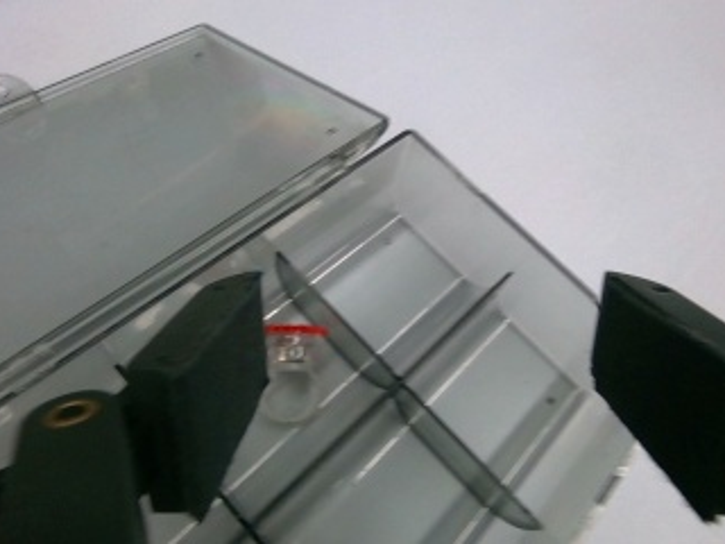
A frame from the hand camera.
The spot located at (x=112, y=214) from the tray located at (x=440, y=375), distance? 5.4 inches
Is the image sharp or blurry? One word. Blurry
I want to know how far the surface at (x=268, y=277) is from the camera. 7.1 inches
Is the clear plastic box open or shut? The clear plastic box is open.
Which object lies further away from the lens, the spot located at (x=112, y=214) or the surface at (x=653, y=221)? the surface at (x=653, y=221)
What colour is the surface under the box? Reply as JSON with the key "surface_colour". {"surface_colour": "white"}
